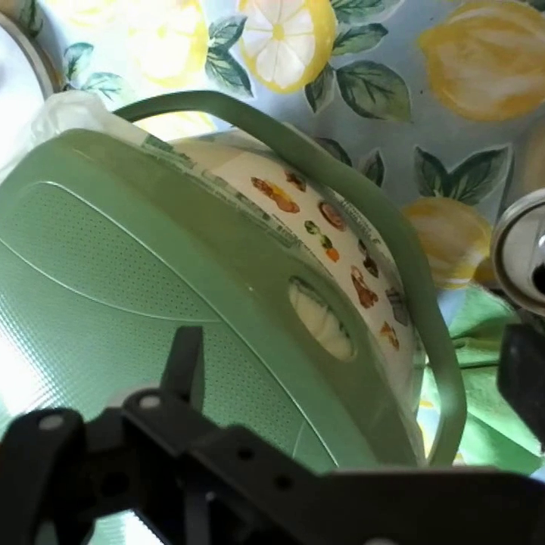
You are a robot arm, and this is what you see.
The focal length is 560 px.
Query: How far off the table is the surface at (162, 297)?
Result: Its height is 20.7 centimeters.
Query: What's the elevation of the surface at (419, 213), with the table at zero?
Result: It's 0.0 centimeters up.
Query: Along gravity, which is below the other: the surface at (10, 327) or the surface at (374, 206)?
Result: It's the surface at (374, 206).
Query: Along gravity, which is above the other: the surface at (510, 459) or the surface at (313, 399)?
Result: The surface at (313, 399) is higher.
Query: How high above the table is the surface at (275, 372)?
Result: It's 20.3 centimeters up.
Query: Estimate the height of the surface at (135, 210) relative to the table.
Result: Its height is 19.8 centimeters.
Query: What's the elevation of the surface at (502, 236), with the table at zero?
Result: Its height is 14.7 centimeters.
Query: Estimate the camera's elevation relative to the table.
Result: The camera is at 36.9 centimeters.
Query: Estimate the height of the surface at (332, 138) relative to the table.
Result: Its height is 0.0 centimeters.
